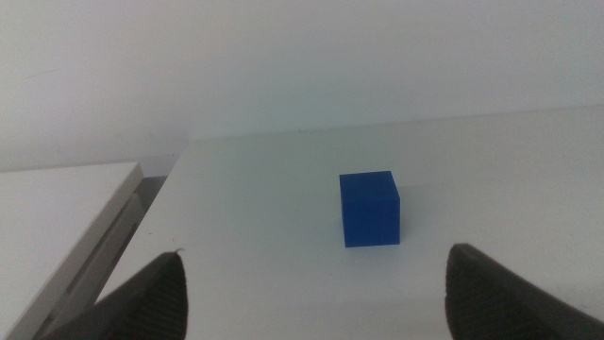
* **depth at the point at (305, 63):** 23.1 inches
* **viewer distance to the point at (400, 79):** 23.4 inches
* **the point at (424, 324) camera distance:** 12.5 inches
* **the point at (384, 321) → the point at (424, 324) length:** 1.1 inches
* **the point at (8, 207) depth value:** 21.2 inches
* **farther of the point at (384, 321) and the point at (358, 93):** the point at (358, 93)
* **the point at (153, 241) range from camera:** 17.5 inches
